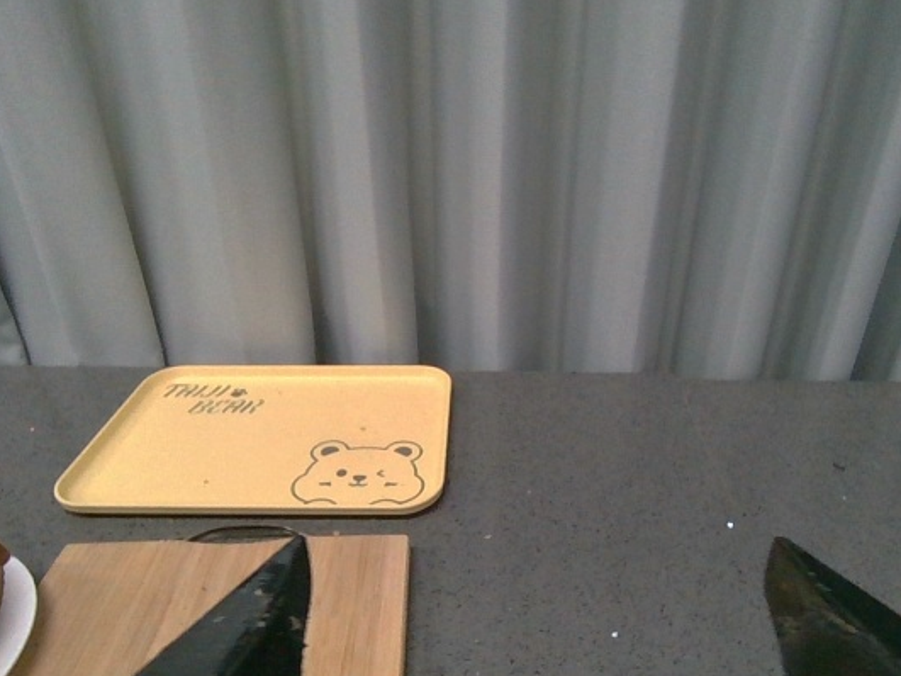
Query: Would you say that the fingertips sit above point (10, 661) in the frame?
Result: Yes.
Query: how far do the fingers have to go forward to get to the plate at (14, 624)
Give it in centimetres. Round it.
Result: 20 cm from the fingertips.
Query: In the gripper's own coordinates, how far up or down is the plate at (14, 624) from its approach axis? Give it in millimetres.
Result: It's 240 mm down.
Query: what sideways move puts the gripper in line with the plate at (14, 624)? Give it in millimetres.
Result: Should be 276 mm left.
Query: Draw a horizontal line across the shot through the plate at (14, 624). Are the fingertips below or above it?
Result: The fingertips appear above the plate at (14, 624) in the shot.
